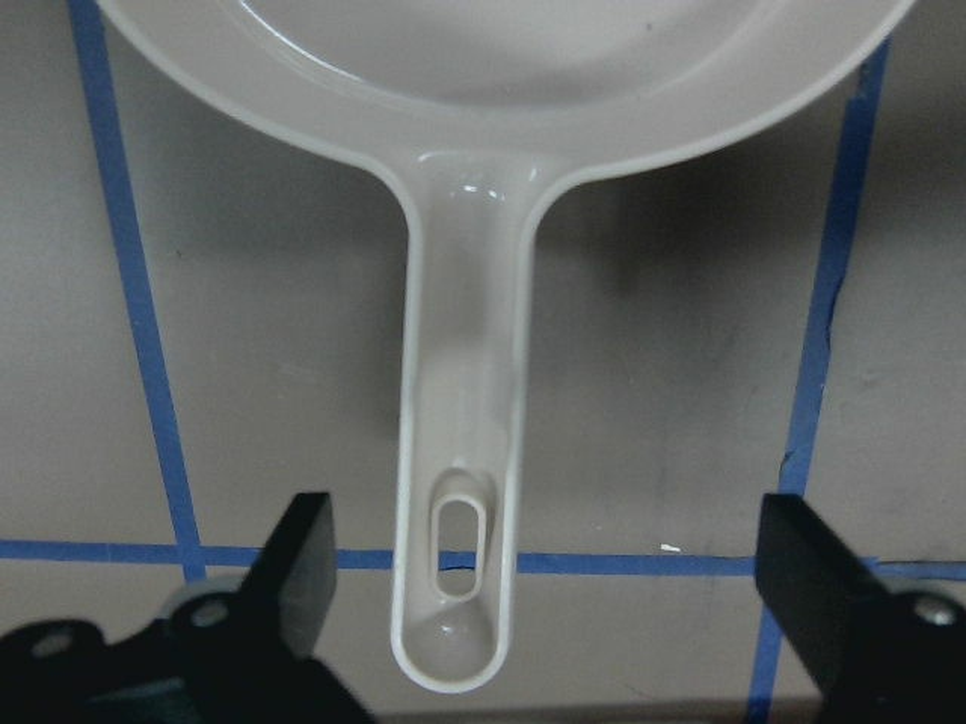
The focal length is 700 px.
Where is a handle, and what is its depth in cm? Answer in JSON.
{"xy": [474, 210], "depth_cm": 21.0}
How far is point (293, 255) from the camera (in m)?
0.241
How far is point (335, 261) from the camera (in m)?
0.241
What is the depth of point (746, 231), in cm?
23.2
